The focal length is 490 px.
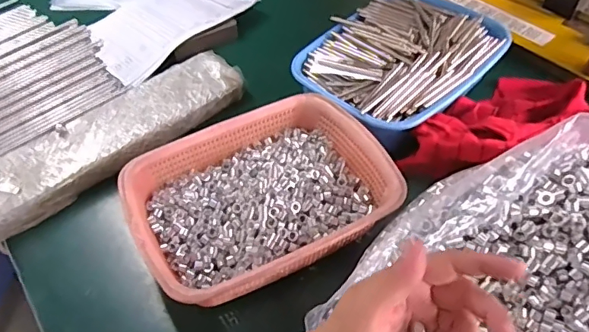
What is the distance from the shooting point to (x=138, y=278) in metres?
0.538

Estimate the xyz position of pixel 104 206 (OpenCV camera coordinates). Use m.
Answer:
(-0.247, 0.053, 0.611)

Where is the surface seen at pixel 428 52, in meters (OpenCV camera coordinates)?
(0.174, -0.147, 0.677)

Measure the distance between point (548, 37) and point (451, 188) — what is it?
41.9cm

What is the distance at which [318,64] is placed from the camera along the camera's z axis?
0.690 meters

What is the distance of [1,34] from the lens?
0.819 metres

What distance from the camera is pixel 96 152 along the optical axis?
24.92 inches

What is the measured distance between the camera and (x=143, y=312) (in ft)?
1.679

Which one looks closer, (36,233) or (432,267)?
(432,267)

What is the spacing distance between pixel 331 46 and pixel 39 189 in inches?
17.35

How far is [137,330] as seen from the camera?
50.0cm

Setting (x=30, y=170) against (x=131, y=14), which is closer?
(x=30, y=170)

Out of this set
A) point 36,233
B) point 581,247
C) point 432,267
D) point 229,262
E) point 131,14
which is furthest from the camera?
point 131,14

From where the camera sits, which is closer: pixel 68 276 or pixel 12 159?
pixel 68 276

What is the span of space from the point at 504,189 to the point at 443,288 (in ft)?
0.618

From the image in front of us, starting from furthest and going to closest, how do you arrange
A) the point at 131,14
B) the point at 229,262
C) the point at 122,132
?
the point at 131,14 > the point at 122,132 > the point at 229,262

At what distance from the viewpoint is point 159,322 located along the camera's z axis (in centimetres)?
50.7

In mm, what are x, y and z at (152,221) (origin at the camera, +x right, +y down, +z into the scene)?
(-168, 66, 558)

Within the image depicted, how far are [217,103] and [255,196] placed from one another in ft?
0.720

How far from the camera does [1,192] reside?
57.6 centimetres

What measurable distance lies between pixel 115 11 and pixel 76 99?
0.952ft

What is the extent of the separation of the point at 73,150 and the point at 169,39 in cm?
26.1

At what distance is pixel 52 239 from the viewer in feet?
1.927
